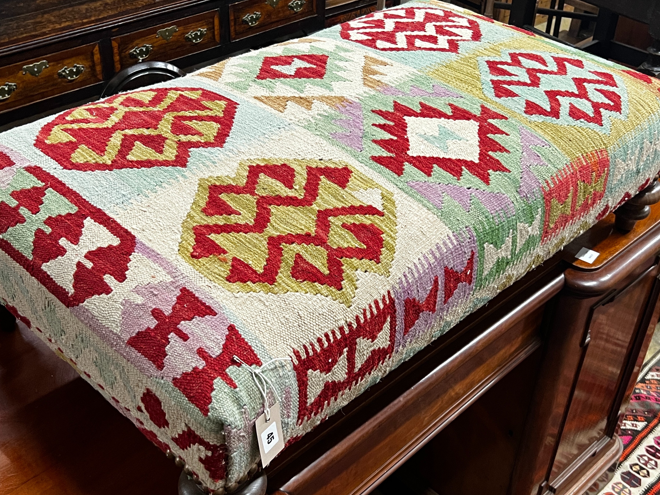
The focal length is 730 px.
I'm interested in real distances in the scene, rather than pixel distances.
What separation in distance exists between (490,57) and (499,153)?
8.4 inches

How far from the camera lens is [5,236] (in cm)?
58

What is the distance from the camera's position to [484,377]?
855 mm

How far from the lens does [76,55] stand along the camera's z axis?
175 cm

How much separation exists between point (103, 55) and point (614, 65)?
1.30 metres

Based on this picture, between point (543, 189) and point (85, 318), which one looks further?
point (543, 189)

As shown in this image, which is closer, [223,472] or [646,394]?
[223,472]

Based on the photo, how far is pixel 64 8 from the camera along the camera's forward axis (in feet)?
5.92

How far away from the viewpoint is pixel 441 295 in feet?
2.02

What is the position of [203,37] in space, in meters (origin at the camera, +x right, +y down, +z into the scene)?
(-0.34, -0.57, 1.99)

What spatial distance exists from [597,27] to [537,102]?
1.01m

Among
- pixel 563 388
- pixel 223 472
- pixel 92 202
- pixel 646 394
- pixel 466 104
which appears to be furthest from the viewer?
pixel 646 394

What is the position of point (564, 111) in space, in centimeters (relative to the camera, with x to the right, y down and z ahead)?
(25, -14, 77)

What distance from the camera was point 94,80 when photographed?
5.94 feet

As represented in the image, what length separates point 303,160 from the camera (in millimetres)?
662

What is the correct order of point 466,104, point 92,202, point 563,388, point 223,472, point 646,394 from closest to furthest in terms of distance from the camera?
point 223,472 < point 92,202 < point 466,104 < point 563,388 < point 646,394

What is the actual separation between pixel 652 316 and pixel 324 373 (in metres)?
0.79

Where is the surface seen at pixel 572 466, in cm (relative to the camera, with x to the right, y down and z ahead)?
(41, 37, 125)

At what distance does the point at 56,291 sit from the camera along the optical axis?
0.54 m

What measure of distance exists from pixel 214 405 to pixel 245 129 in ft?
1.04

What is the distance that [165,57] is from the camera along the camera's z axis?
193 cm

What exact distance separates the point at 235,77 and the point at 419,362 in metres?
0.36
